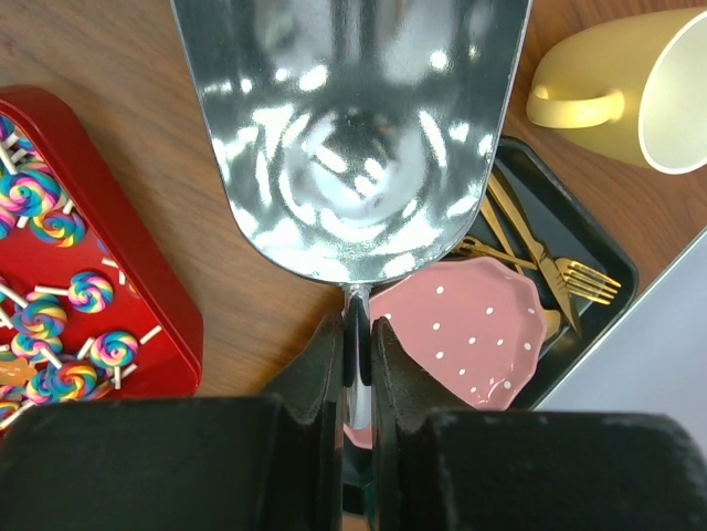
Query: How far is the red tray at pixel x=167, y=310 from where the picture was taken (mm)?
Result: 245 millimeters from the camera.
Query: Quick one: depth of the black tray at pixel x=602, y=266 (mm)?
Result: Around 392 millimeters.
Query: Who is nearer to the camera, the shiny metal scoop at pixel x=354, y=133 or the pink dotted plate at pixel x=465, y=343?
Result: Closer: the shiny metal scoop
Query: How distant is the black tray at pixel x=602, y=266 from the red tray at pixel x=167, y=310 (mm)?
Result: 361 millimeters or so.
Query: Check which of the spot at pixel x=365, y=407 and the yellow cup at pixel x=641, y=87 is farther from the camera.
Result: The yellow cup at pixel x=641, y=87, I'd say.
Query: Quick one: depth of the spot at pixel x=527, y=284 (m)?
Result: Approximately 0.35 meters.
